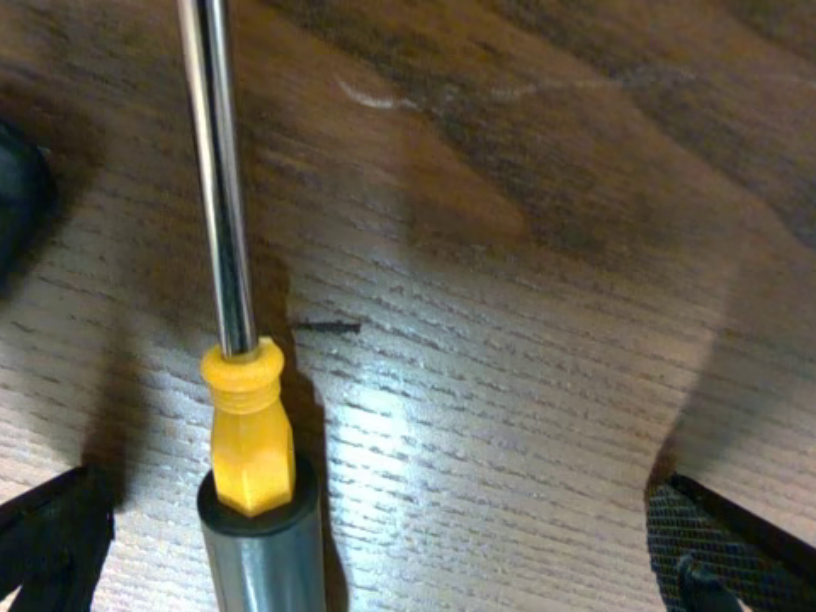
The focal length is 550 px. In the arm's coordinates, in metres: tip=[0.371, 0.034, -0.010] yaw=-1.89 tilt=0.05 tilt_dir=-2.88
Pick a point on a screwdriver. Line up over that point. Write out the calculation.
Screwdriver: at (259, 498)
Going straight down, the gripper lands at: (375, 493)
Offset right in the image ≈ -0.017 m
Offset up in the image ≈ 0.016 m
Image right, in the arm's axes = (cos(yaw), sin(yaw)) = (cos(-1.89), sin(-1.89)) = (-0.314, -0.949)
Image up, in the arm's axes = (-sin(yaw), cos(yaw)) = (0.949, -0.314)
Move = offset right × image right + offset up × image up = -0.017 × (-0.314, -0.949) + 0.016 × (0.949, -0.314) = (0.021, 0.011) m
Goal = tip + move = (0.371, 0.034) + (0.021, 0.011) = (0.392, 0.045) m
Length of the move = √(0.021² + 0.011²) = 0.024 m
Lined up before moving (within 0.02 m)? 0.024 ≥ 0.02, so no
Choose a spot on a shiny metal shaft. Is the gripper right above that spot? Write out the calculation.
Shiny metal shaft: at (204, 28)
Going straight down, the gripper lands at: (375, 493)
Offset right in the image ≈ -0.018 m
Offset up in the image ≈ 0.073 m
Image right, in the arm's axes = (cos(yaw), sin(yaw)) = (cos(-1.89), sin(-1.89)) = (-0.314, -0.949)
Image up, in the arm's axes = (-sin(yaw), cos(yaw)) = (0.949, -0.314)
Move = offset right × image right + offset up × image up = -0.018 × (-0.314, -0.949) + 0.073 × (0.949, -0.314) = (0.075, -0.006) m
Goal = tip + move = (0.371, 0.034) + (0.075, -0.006) = (0.446, 0.028) m
Length of the move = √(0.075² + (-0.006)²) = 0.075 m
Lined up (within 0.02 m)? 0.075 ≥ 0.02, so no
